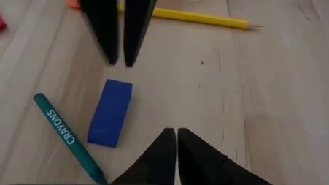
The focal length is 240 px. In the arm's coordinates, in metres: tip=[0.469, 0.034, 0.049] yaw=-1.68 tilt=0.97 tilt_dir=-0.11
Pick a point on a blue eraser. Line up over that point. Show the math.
Blue eraser: at (109, 112)
Going straight down, the gripper lands at: (174, 177)
Offset right in the picture: about -0.046 m
Offset up in the picture: about 0.042 m
Picture right, in the arm's axes = (cos(yaw), sin(yaw)) = (cos(-1.68), sin(-1.68)) = (-0.109, -0.994)
Picture up, in the arm's axes = (-sin(yaw), cos(yaw)) = (0.994, -0.109)
Move = offset right * picture right + offset up * picture up = -0.046 * (-0.109, -0.994) + 0.042 * (0.994, -0.109) = (0.047, 0.041) m
Target = tip + move = (0.469, 0.034) + (0.047, 0.041) = (0.516, 0.075) m
Distance to move = sqrt(0.047^2 + 0.041^2) = 0.062 m
Lined up before moving (within 0.02 m)? 0.062 >= 0.02, so no
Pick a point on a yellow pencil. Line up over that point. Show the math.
Yellow pencil: at (193, 16)
Going straight down, the gripper lands at: (174, 177)
Offset right in the picture: about 0.022 m
Offset up in the picture: about 0.146 m
Picture right, in the arm's axes = (cos(yaw), sin(yaw)) = (cos(-1.68), sin(-1.68)) = (-0.109, -0.994)
Picture up, in the arm's axes = (-sin(yaw), cos(yaw)) = (0.994, -0.109)
Move = offset right * picture right + offset up * picture up = 0.022 * (-0.109, -0.994) + 0.146 * (0.994, -0.109) = (0.143, -0.038) m
Target = tip + move = (0.469, 0.034) + (0.143, -0.038) = (0.612, -0.004) m
Distance to move = sqrt(0.143^2 + (-0.038)^2) = 0.148 m
Lined up before moving (within 0.02 m)? 0.148 >= 0.02, so no
